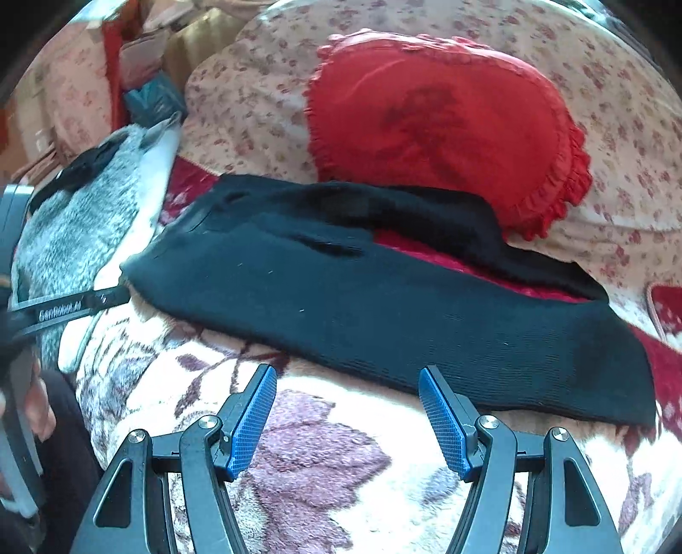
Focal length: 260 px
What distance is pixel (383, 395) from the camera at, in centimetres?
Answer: Relative to the camera, pixel (383, 395) sits at a depth of 15.0 centimetres.
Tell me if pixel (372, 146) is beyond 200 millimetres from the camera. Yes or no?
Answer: Yes.
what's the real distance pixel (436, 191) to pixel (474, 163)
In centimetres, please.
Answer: Pixel (436, 191) and pixel (474, 163) sit about 6.4 centimetres from each other.
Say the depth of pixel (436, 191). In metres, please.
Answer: From the viewpoint of this photo, pixel (436, 191) is 0.268 metres away.
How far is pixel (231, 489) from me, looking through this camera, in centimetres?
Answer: In this image, the depth of pixel (231, 489) is roughly 11.7 centimetres.
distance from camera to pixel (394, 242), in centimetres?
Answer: From the lens, pixel (394, 242) is about 24.8 centimetres away.
